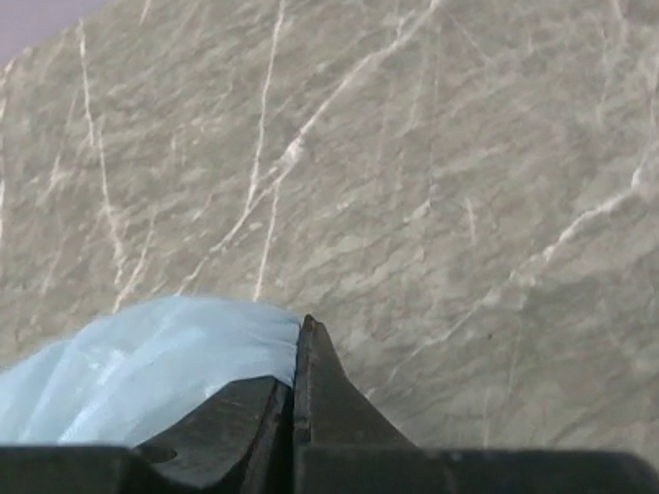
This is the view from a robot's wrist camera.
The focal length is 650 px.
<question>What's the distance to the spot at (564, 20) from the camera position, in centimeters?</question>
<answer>roughly 36.4 centimeters</answer>
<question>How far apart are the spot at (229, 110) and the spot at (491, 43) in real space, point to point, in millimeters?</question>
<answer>roughly 184 millimeters</answer>
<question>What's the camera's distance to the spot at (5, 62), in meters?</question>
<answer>roughly 0.640 meters</answer>
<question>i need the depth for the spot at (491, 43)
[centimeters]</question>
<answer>roughly 37.9 centimeters</answer>
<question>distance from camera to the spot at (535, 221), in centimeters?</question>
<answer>roughly 31.6 centimeters</answer>
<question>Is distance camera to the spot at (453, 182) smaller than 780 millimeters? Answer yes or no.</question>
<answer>yes</answer>
